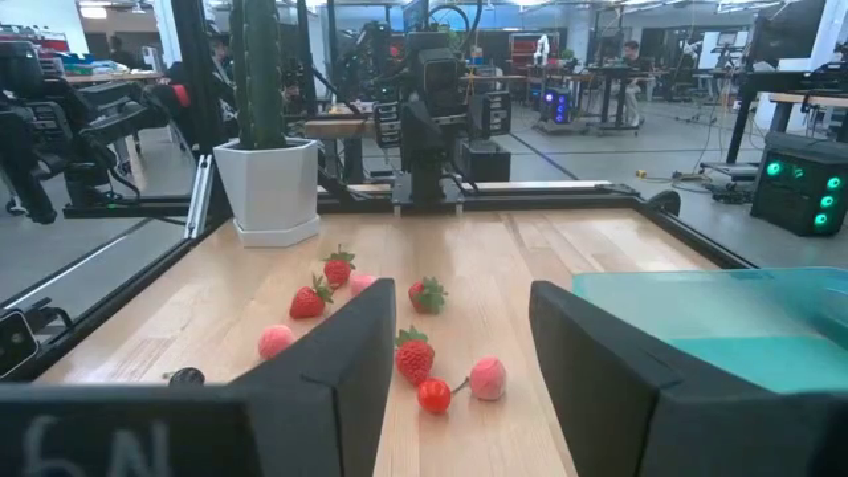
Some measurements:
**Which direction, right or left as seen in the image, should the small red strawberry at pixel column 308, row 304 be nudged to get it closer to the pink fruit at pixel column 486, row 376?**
right

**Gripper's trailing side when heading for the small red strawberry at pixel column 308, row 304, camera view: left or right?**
right

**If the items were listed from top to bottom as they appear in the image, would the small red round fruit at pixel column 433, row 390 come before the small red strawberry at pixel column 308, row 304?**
no

